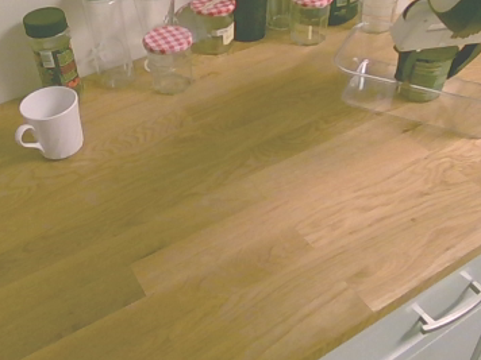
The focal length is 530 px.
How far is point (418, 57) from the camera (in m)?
0.78
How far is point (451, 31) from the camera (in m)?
0.58
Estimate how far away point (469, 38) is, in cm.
75.0
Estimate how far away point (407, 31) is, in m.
0.71
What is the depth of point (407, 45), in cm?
73.6
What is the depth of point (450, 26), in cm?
56.9
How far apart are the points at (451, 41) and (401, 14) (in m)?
0.09
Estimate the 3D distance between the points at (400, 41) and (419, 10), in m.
0.05
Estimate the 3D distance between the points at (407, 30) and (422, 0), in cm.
4.4
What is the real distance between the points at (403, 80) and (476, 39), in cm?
11.7
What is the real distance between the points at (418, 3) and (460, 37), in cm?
10.4
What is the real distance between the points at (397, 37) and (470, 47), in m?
0.15
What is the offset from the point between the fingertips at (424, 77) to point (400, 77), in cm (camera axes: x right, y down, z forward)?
-4.7, 0.1, -2.0
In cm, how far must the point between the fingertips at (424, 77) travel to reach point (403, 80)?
5.3
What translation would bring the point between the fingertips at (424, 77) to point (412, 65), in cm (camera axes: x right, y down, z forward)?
-4.2, -1.4, -5.7
